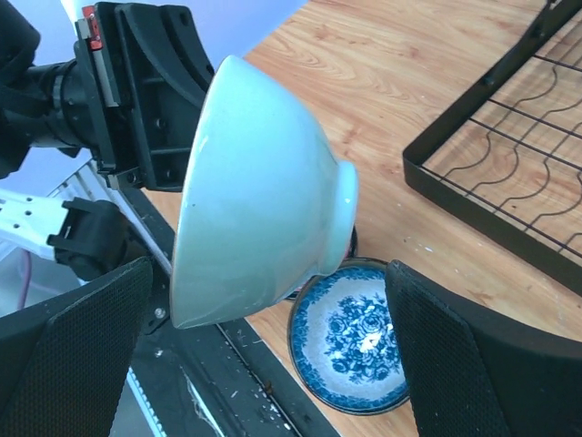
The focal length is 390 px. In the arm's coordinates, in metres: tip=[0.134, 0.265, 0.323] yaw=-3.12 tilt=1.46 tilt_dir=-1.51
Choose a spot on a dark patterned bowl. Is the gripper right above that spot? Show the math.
Dark patterned bowl: at (344, 350)
Going straight down, the gripper lands at: (267, 267)
Offset right in the picture ≈ -0.022 m (as if seen from straight overhead; perspective puts the point's pixel right of the landing spot)
Offset up in the picture ≈ 0.034 m (as if seen from straight overhead; perspective puts the point's pixel below the landing spot)
Picture right, in the arm's axes = (cos(yaw), sin(yaw)) = (cos(-3.12), sin(-3.12)) = (-1.000, -0.022)
Picture up, in the arm's axes = (-sin(yaw), cos(yaw)) = (0.022, -1.000)
Move = offset right × picture right + offset up × picture up = -0.022 × (-1.000, -0.022) + 0.034 × (0.022, -1.000) = (0.023, -0.034) m
Goal = tip + move = (0.134, 0.265) + (0.023, -0.034) = (0.157, 0.231) m
Distance to move = √(0.023² + (-0.034)²) = 0.041 m
Lined up (within 0.02 m)? 0.041 ≥ 0.02, so no
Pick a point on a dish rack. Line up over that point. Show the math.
Dish rack: at (515, 161)
Going straight down, the gripper lands at: (267, 267)
Offset right in the picture ≈ 0.195 m
Offset up in the picture ≈ 0.250 m
Picture right, in the arm's axes = (cos(yaw), sin(yaw)) = (cos(-3.12), sin(-3.12)) = (-1.000, -0.022)
Picture up, in the arm's axes = (-sin(yaw), cos(yaw)) = (0.022, -1.000)
Move = offset right × picture right + offset up × picture up = 0.195 × (-1.000, -0.022) + 0.250 × (0.022, -1.000) = (-0.190, -0.254) m
Goal = tip + move = (0.134, 0.265) + (-0.190, -0.254) = (-0.056, 0.011) m
Distance to move = √((-0.190)² + (-0.254)²) = 0.317 m
Already lined up (within 0.02 m)? 0.317 ≥ 0.02, so no
